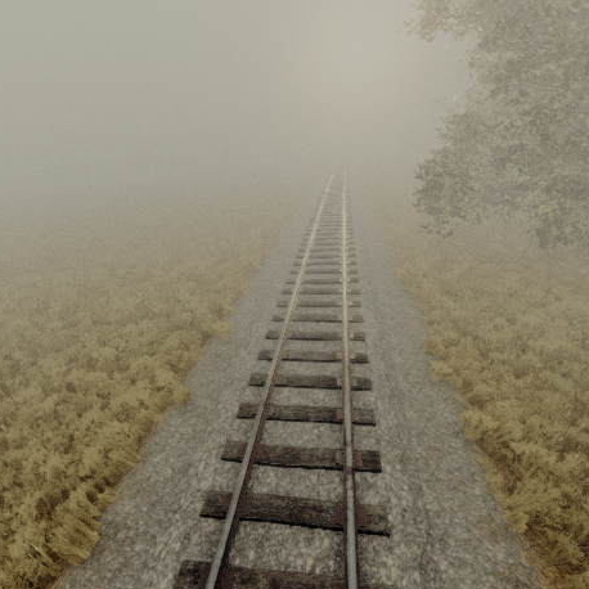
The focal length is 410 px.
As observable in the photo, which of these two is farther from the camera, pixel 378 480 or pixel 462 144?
pixel 462 144

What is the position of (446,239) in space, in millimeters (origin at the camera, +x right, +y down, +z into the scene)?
(7059, -2538, 20124)

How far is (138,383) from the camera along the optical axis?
8948 millimetres

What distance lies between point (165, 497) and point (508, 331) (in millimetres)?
8643

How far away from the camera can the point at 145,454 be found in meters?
6.87

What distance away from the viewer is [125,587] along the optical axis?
15.4ft

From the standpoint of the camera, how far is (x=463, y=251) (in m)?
18.0

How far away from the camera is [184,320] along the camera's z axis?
12.2 m

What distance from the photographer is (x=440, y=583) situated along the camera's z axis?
4788mm

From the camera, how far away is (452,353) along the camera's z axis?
402 inches

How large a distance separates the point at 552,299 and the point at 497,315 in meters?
1.74

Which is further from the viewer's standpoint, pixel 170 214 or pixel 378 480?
pixel 170 214

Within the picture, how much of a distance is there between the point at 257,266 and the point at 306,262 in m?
2.04

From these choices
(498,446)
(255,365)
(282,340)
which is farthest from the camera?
(282,340)

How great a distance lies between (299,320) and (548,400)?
230 inches

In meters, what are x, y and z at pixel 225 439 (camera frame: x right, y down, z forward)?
(-1.20, 2.50, 6.94)

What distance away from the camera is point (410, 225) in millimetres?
23346

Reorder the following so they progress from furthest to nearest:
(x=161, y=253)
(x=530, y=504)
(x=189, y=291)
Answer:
(x=161, y=253) → (x=189, y=291) → (x=530, y=504)

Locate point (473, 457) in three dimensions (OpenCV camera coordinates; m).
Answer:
(2.86, 2.63, 6.81)

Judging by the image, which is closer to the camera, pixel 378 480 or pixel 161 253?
pixel 378 480

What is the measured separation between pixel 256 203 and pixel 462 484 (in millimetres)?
29866

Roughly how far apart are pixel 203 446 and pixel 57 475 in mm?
2601
